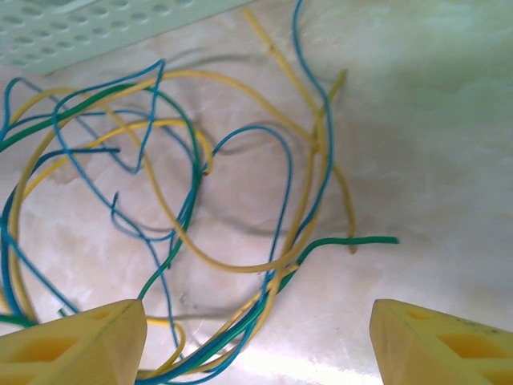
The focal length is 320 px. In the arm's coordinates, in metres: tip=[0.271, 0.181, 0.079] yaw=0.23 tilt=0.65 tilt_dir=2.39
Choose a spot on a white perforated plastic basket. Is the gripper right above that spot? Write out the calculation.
White perforated plastic basket: at (46, 35)
Spot straight below the gripper: (311, 277)
Offset right in the picture: about -0.147 m
Offset up in the picture: about 0.138 m
Picture right, in the arm's axes = (cos(yaw), sin(yaw)) = (cos(0.23), sin(0.23)) = (0.974, 0.228)
Picture up, in the arm's axes = (-sin(yaw), cos(yaw)) = (-0.228, 0.974)
Move = offset right * picture right + offset up * picture up = -0.147 * (0.974, 0.228) + 0.138 * (-0.228, 0.974) = (-0.175, 0.101) m
New position = tip + move = (0.271, 0.181) + (-0.175, 0.101) = (0.096, 0.282) m
Length of the move = sqrt((-0.175)^2 + 0.101^2) = 0.202 m
Lined up (within 0.02 m)? 0.202 >= 0.02, so no
